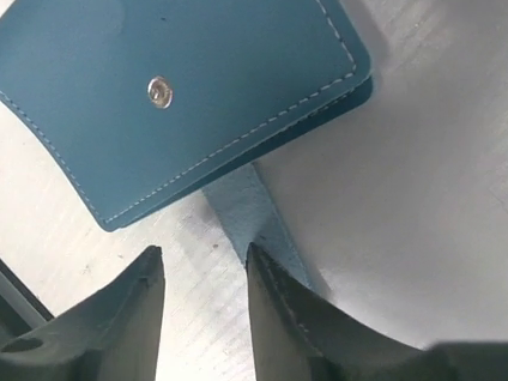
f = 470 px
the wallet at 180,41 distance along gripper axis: 2.6 centimeters.
